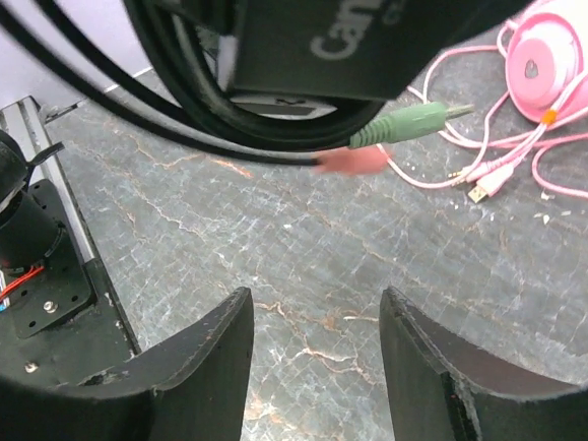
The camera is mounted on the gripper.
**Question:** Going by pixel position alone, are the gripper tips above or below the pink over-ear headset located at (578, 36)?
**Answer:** below

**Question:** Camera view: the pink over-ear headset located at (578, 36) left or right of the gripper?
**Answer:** right

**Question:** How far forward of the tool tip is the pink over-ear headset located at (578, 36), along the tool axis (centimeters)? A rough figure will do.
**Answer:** 26 cm

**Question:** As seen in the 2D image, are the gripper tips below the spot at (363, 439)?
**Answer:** no

